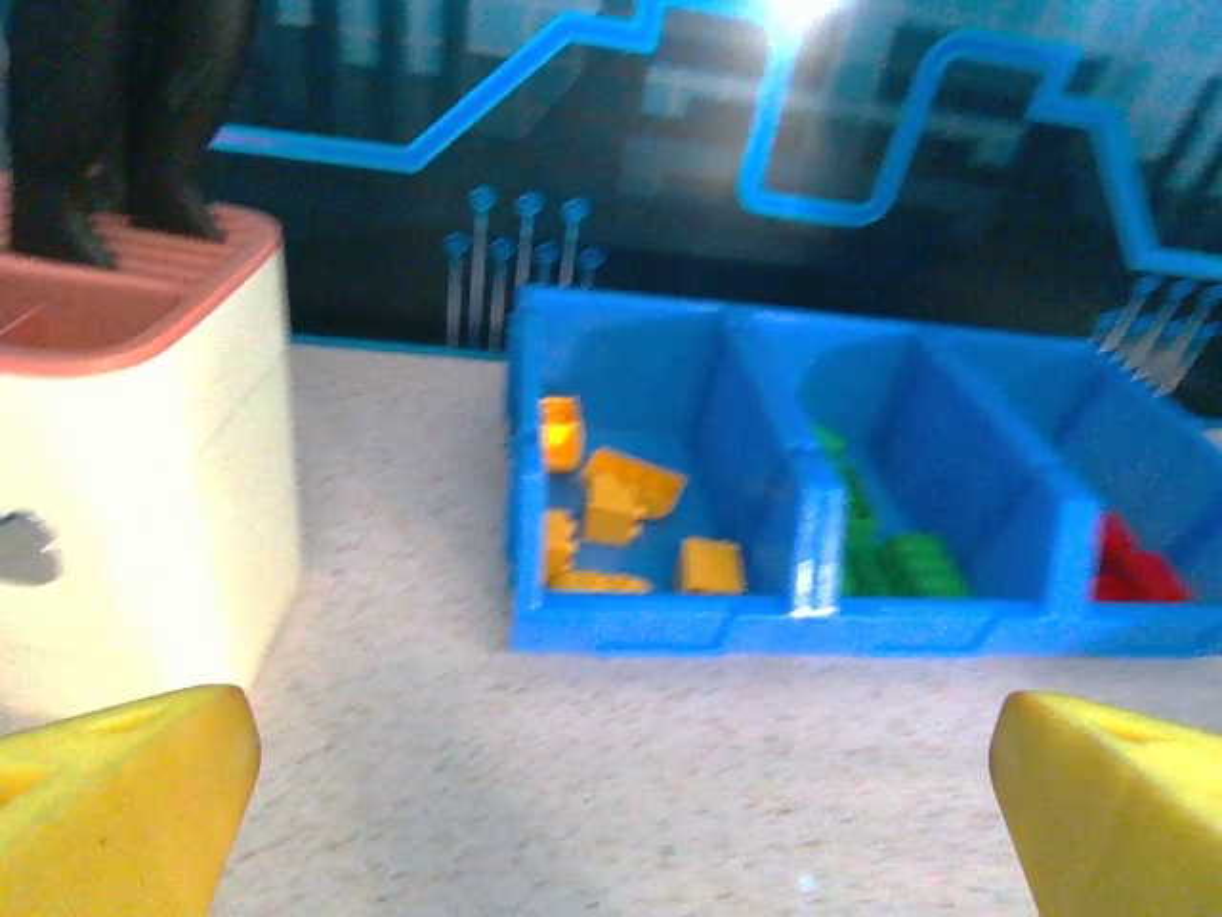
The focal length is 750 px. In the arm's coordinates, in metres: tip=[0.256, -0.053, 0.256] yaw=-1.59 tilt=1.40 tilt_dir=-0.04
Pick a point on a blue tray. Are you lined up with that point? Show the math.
Blue tray: at (995, 440)
Spot straight below the gripper: below the picture
Error right in the picture ≈ 0.256 m
Error up in the picture ≈ 0.324 m
Picture right, in the arm's axes = (cos(yaw), sin(yaw)) = (cos(-1.59), sin(-1.59)) = (-0.019, -1.000)
Picture up, in the arm's axes = (-sin(yaw), cos(yaw)) = (1.000, -0.019)
Move = error right * picture right + error up * picture up = 0.256 * (-0.019, -1.000) + 0.324 * (1.000, -0.019) = (0.319, -0.262) m
Target = tip + move = (0.256, -0.053) + (0.319, -0.262) = (0.575, -0.315) m
Length of the move = sqrt(0.319^2 + (-0.262)^2) = 0.413 m
Lined up (within 0.02 m)? 0.413 >= 0.02, so no
